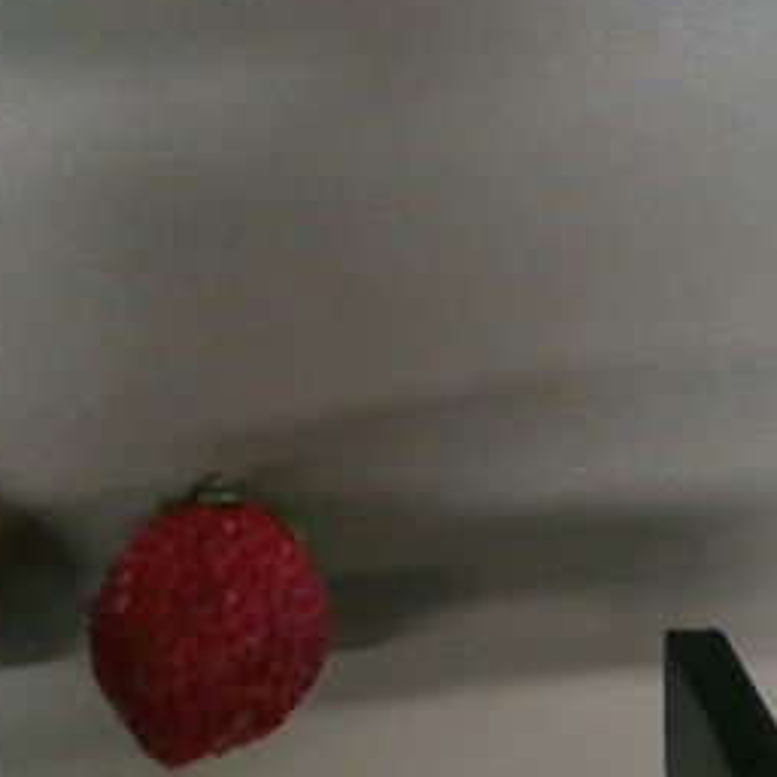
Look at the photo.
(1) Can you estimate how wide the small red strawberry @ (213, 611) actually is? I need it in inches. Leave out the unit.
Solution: 1.2
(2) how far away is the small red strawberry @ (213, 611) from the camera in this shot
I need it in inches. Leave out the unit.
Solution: 6.1
